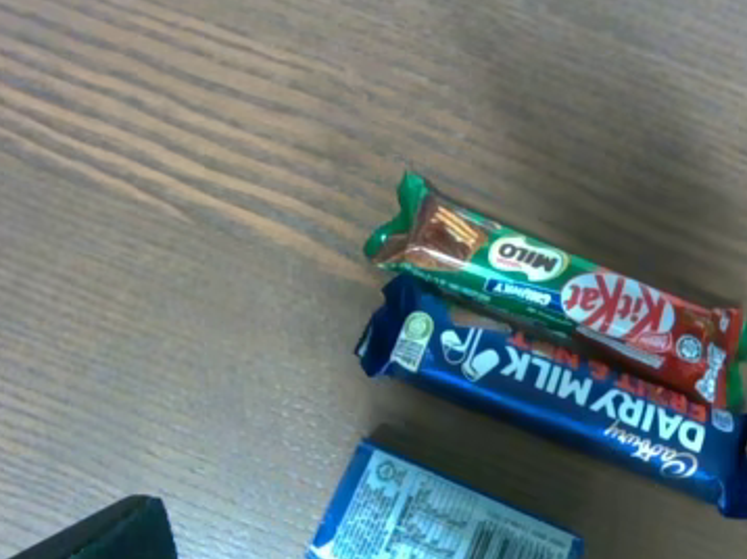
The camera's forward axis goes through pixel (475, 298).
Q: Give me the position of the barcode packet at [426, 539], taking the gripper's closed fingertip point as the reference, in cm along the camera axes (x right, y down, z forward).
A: (-1.4, 3.9, 10.7)
